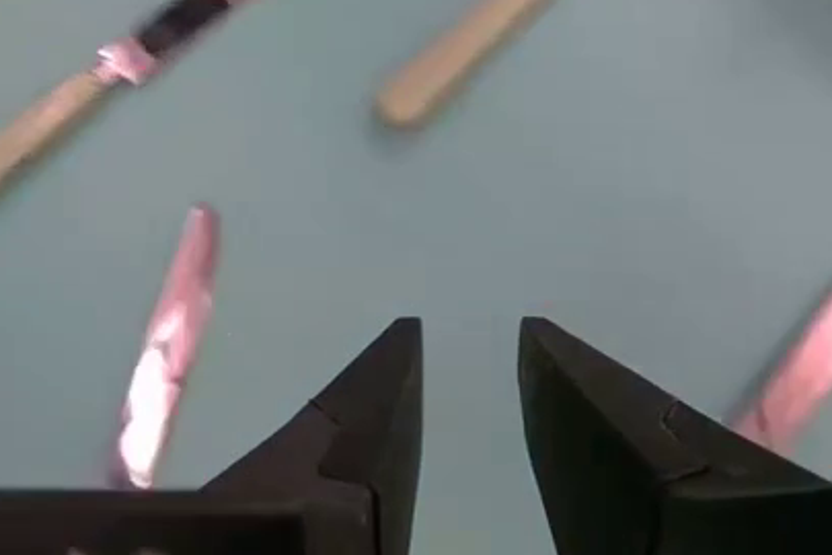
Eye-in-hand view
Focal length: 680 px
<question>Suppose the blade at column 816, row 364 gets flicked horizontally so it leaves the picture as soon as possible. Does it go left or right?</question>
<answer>Right.</answer>
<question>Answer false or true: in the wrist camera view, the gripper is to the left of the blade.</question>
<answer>True.</answer>
